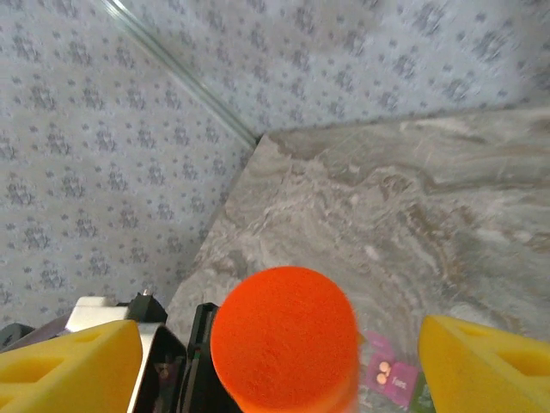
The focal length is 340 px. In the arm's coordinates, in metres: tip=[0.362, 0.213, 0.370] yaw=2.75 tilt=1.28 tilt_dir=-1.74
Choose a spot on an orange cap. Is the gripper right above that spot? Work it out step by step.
Orange cap: pixel (285, 339)
Going straight down, the gripper lands at: (308, 349)
Offset right in the picture ≈ -0.006 m
Offset up in the picture ≈ 0.004 m
Picture right, in the arm's axes = (cos(yaw), sin(yaw)) = (cos(2.75), sin(2.75)) = (-0.924, 0.382)
Picture up, in the arm's axes = (-sin(yaw), cos(yaw)) = (-0.382, -0.924)
Move = offset right × picture right + offset up × picture up = -0.006 × (-0.924, 0.382) + 0.004 × (-0.382, -0.924) = (0.004, -0.006) m
Target = tip + move = (0.362, 0.213) + (0.004, -0.006) = (0.366, 0.207) m
Distance to move = √(0.004² + (-0.006)²) = 0.007 m
Lined up (within 0.02 m)? 0.007 < 0.02, so yes
